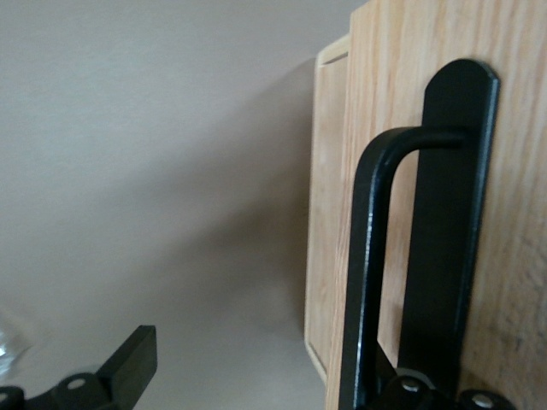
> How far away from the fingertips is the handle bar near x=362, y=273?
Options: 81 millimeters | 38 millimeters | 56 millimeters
81 millimeters
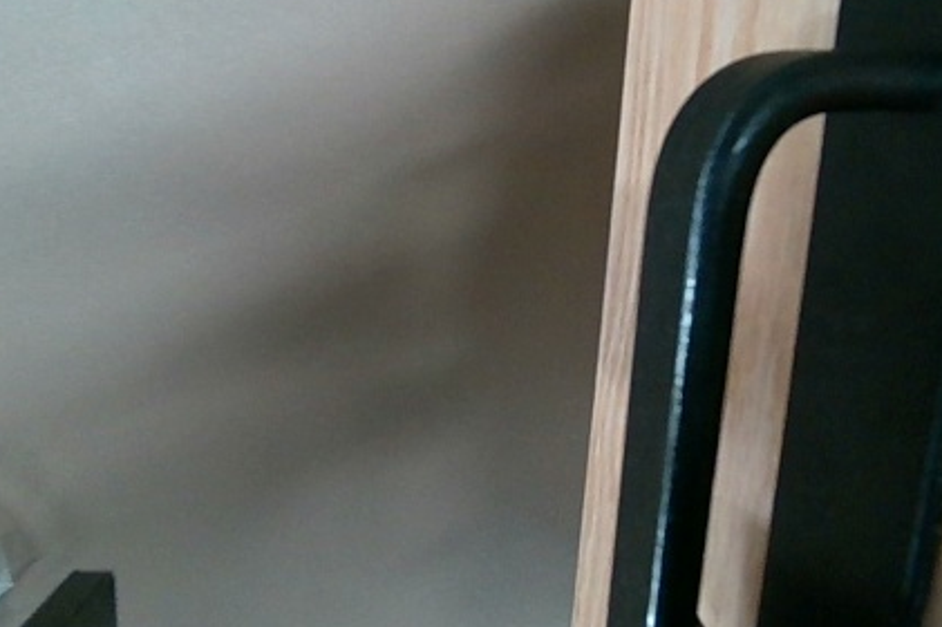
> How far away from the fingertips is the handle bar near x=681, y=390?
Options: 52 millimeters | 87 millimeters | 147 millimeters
87 millimeters
